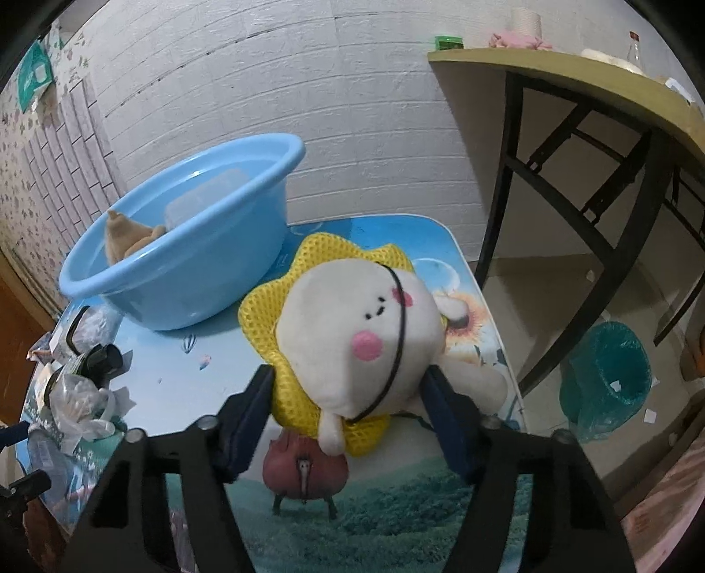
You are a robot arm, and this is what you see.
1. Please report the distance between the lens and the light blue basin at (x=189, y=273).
14.5 cm
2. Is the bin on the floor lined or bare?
It is lined with a green plastic bag.
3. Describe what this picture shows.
A black gripper reaches toward a white and yellow plush toy on a picture-covered table, with a blue tub behind it and another table and a lined bin to the right.
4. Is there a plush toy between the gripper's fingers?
Yes, a white plush toy with a yellow petal-like edge is between the fingers.
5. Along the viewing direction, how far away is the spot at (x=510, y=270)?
88.2 cm
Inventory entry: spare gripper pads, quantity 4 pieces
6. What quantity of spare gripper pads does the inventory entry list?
The entry lists 4 pieces.
